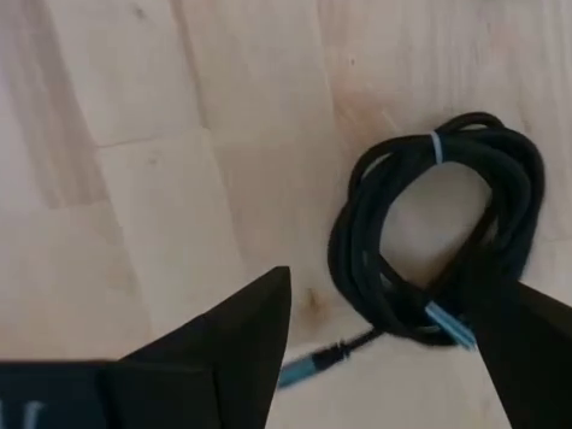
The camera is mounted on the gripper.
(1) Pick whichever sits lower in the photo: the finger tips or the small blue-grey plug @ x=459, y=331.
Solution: In the photo, the small blue-grey plug @ x=459, y=331 appears lower than the finger tips.
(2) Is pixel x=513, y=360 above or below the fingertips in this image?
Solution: Pixel x=513, y=360 appears below the fingertips in the image.
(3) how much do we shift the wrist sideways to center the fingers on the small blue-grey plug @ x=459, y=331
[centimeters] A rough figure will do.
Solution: About 3 cm right, I think.
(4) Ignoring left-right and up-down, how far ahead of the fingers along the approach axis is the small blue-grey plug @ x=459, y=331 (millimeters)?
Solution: 20 mm.
